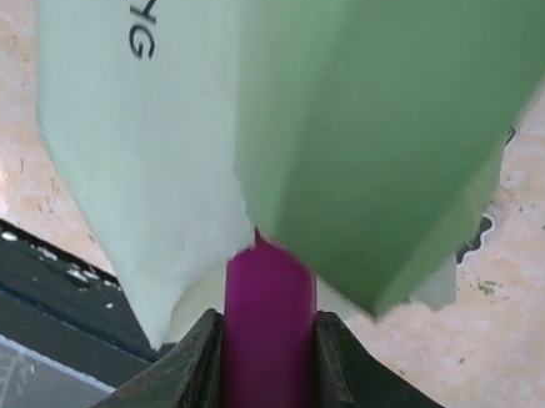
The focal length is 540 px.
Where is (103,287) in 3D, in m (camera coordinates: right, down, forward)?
(-0.138, 0.069, 0.442)

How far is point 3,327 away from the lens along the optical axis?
1.571 feet

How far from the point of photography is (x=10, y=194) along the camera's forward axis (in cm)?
41.3

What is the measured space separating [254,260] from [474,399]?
0.385 metres

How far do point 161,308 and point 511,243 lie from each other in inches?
11.05

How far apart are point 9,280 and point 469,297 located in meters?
0.372

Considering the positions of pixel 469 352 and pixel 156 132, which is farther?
pixel 469 352

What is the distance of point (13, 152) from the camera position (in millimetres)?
393

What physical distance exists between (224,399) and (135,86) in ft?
0.237

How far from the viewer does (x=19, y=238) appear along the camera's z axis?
433 millimetres

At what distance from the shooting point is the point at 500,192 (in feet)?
1.131

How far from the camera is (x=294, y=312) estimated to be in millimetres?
125

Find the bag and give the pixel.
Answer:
(348, 104)

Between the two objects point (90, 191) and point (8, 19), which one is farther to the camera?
point (8, 19)

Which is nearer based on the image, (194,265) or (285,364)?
(285,364)

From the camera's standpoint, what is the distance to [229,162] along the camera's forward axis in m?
0.124

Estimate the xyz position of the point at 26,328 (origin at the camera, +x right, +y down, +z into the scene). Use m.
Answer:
(-0.217, 0.110, 0.475)

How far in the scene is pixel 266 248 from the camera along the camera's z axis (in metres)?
0.134
